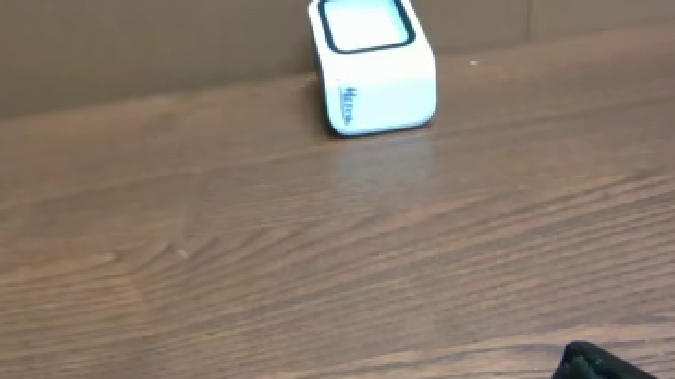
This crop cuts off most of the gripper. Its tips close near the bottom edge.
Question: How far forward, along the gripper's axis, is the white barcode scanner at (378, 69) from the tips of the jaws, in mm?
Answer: 381 mm along the approach axis.

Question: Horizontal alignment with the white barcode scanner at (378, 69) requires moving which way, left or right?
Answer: Confirmed: right.

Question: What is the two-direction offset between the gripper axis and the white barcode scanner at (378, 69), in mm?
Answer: Go 89 mm to the right and 75 mm down.

